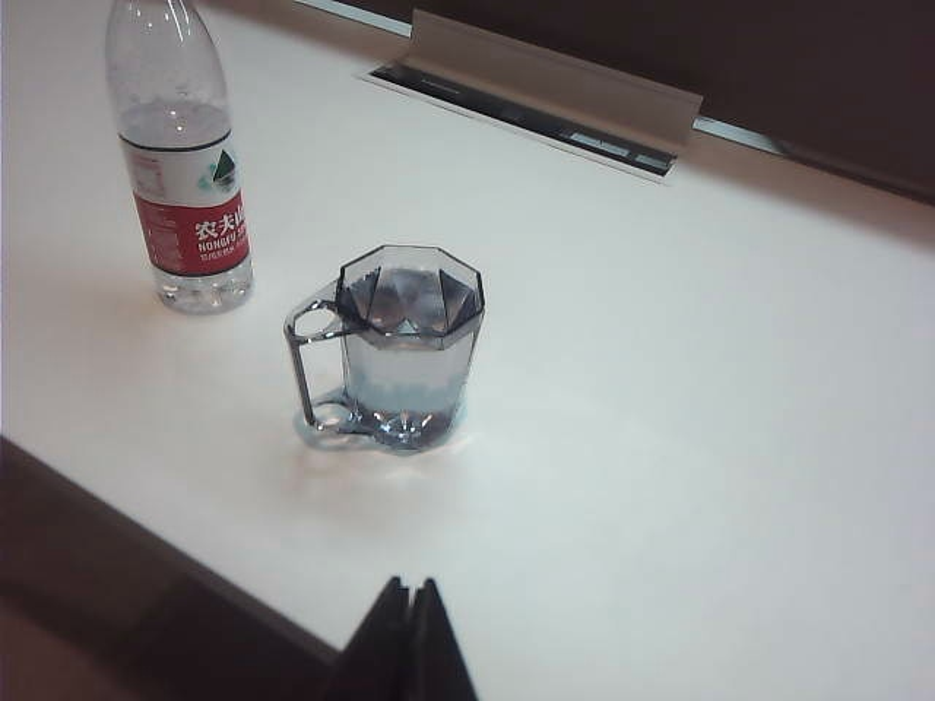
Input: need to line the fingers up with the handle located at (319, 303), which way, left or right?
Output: Hmm, left.
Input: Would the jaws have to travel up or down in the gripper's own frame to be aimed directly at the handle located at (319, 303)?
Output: Shift down.
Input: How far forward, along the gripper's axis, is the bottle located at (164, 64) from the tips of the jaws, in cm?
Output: Approximately 31.0 centimetres.
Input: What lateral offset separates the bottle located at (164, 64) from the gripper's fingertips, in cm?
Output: Approximately 16.1 centimetres to the left.
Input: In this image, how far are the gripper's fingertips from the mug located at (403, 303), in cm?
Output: 30.4 centimetres away.
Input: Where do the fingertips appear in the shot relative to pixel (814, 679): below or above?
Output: The fingertips appear above pixel (814, 679) in the shot.
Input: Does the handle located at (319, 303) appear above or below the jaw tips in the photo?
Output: The handle located at (319, 303) appears above the jaw tips in the photo.
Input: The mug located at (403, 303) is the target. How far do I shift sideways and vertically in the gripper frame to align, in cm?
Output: You'd move 3.9 centimetres to the left and 10.0 centimetres down.
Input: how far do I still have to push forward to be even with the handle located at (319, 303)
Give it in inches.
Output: 9.6 inches forward.
